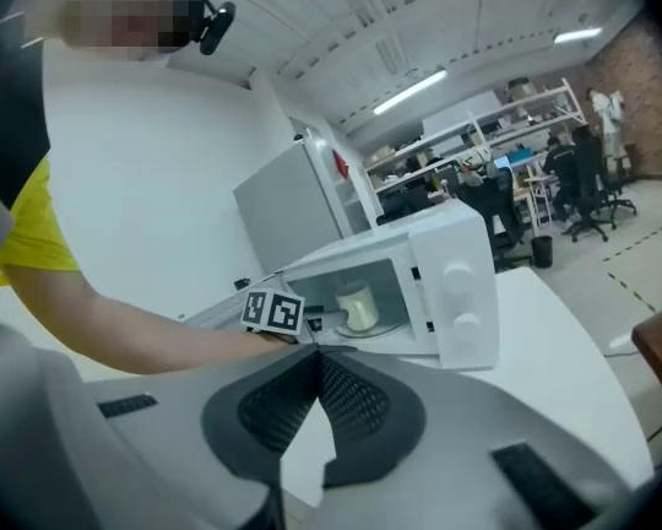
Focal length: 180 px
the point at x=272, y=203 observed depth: 33.1 in.
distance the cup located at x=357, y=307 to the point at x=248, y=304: 9.1 in.
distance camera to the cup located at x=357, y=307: 16.2 in.
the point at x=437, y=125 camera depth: 116.9 in.
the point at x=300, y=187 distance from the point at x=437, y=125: 160.6 in.
